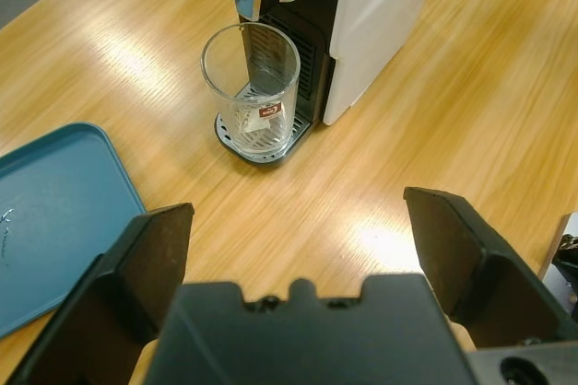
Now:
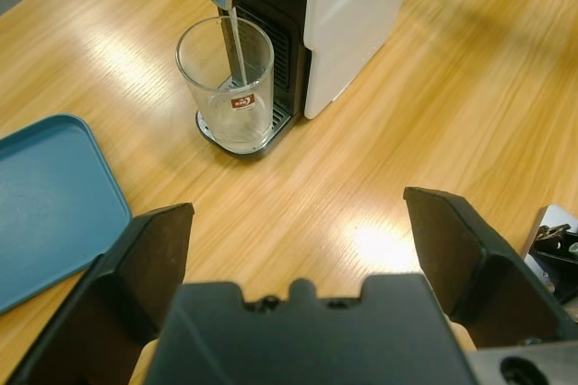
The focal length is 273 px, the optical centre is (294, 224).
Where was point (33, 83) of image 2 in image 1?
[49, 89]
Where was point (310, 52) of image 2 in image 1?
[334, 61]
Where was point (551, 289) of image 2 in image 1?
[574, 299]
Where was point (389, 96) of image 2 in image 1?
[408, 100]
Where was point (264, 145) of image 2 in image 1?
[283, 154]
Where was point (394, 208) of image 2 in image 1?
hidden
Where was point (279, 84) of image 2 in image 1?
[301, 92]
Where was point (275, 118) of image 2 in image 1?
[295, 126]
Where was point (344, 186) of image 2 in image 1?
[363, 194]
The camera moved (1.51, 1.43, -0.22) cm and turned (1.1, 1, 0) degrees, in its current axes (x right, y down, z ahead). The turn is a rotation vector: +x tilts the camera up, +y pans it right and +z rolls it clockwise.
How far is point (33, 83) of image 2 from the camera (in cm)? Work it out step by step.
In image 1: (49, 89)
Lens distortion: too large to triangulate
Depth ≈ 30.8 cm
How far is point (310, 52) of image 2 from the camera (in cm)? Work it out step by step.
In image 1: (334, 61)
Lens distortion: small
Without the rotation = (334, 61) rotated by (-1.1, -1, 0) degrees = (329, 68)
Parallax in x = 329 - 310 = 19 px
Pixels from centre = 329 - 294 = 35 px
Depth = (focal length * move right - pixels from centre * move ahead) / parallax = (273 * 1.51 - 35 * (-0.22)) / 19 = (412.23 - (-7.7)) / 19 = 419.93 / 19 = 22.1 cm
